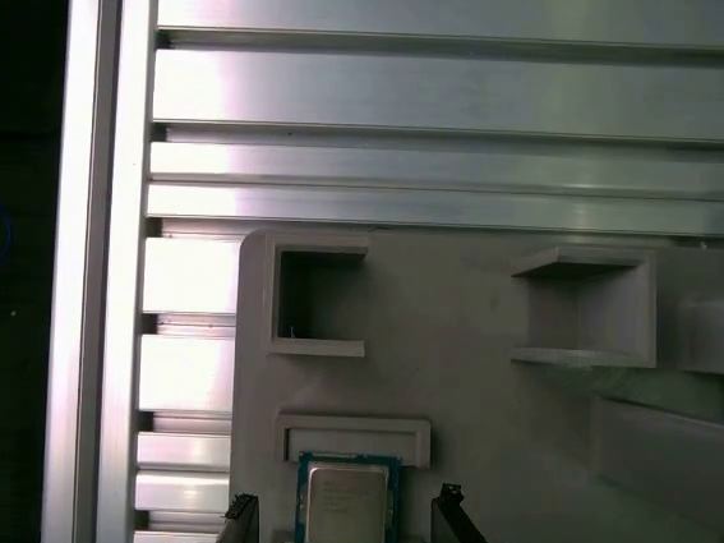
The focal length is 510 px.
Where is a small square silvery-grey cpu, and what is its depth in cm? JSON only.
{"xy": [346, 510], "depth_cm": 18.5}
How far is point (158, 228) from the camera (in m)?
0.213
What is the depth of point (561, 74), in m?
0.211
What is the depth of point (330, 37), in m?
0.213
